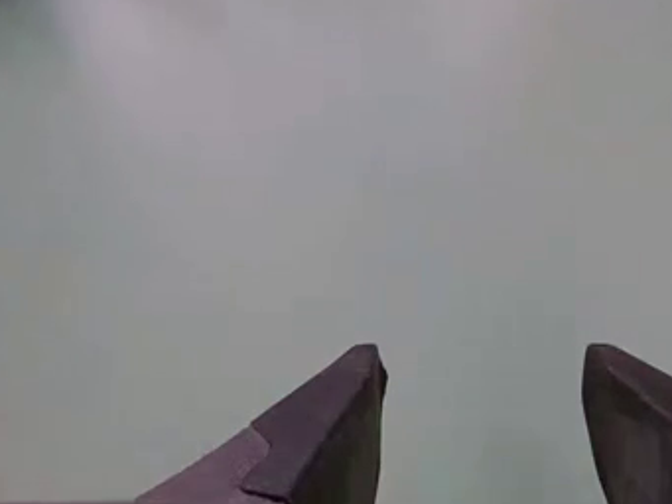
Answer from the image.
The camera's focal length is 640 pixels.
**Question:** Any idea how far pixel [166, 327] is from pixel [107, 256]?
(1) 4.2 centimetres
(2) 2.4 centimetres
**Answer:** 1

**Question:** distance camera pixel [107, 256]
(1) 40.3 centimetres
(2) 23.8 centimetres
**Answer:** 2

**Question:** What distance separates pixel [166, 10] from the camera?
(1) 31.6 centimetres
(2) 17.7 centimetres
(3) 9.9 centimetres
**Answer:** 1

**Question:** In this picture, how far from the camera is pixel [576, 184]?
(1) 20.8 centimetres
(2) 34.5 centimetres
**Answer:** 1

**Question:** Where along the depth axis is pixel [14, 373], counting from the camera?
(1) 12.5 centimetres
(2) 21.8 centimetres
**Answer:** 2

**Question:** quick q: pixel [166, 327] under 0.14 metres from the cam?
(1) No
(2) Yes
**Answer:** 1

